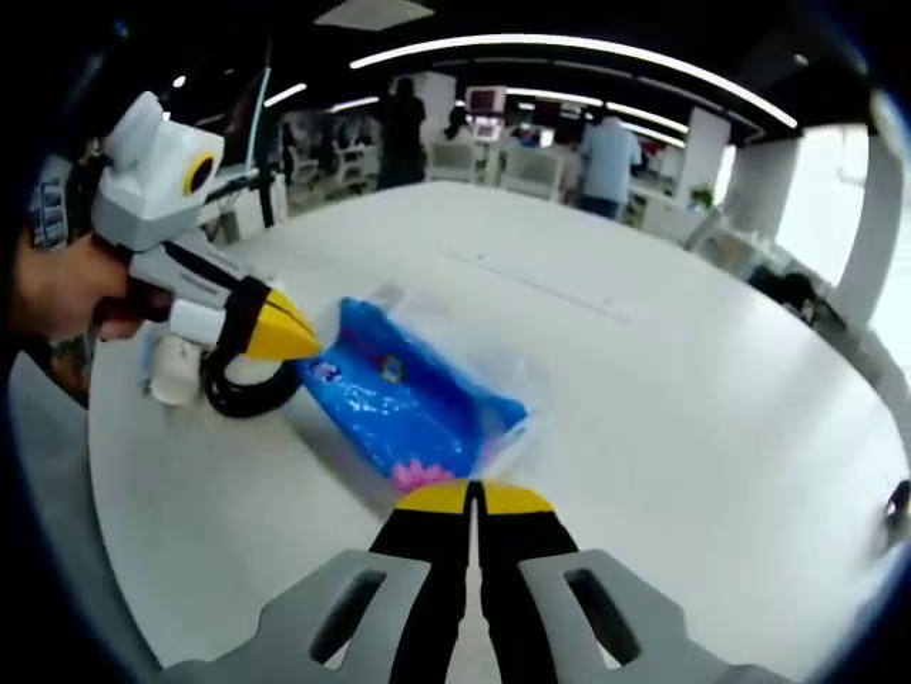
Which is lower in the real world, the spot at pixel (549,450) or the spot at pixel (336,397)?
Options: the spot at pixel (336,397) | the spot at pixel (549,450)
the spot at pixel (549,450)
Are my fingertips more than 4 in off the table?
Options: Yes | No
No
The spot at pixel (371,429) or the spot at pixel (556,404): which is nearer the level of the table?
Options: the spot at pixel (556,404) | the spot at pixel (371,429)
the spot at pixel (556,404)
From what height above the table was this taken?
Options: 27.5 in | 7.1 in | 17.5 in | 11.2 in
7.1 in
